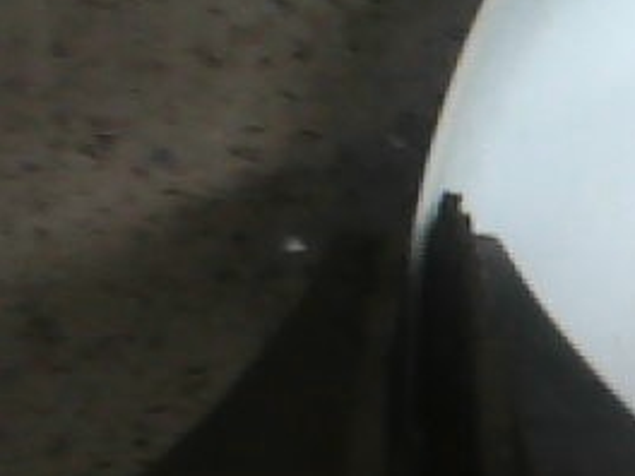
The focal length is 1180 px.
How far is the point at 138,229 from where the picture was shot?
0.161 meters

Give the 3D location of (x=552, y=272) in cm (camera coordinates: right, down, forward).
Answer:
(3.2, 0.5, 16.0)

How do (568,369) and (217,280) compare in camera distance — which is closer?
(568,369)

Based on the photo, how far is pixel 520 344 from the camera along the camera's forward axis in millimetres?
98

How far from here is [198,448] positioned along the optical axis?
0.272 ft

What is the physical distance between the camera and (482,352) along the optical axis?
0.097 metres

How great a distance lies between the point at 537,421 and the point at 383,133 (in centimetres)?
8.8

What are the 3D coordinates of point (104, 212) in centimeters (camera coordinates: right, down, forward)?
(-2.8, -0.4, 16.1)

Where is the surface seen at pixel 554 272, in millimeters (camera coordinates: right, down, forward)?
(32, 5, 160)

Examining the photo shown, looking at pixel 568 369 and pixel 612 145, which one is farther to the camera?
pixel 612 145

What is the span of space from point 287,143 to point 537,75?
0.036 meters

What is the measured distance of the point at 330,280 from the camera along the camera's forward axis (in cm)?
11.5

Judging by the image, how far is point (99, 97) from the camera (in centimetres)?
16.2

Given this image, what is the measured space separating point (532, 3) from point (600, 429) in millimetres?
88

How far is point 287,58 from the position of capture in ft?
0.551

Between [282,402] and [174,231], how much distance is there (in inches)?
2.95

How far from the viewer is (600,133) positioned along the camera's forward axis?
16.2 centimetres

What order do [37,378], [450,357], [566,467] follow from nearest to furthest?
[566,467]
[450,357]
[37,378]

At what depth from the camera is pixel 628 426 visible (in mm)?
86

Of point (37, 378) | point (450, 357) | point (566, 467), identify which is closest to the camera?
point (566, 467)

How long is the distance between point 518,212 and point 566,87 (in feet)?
0.063

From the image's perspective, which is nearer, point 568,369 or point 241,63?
point 568,369
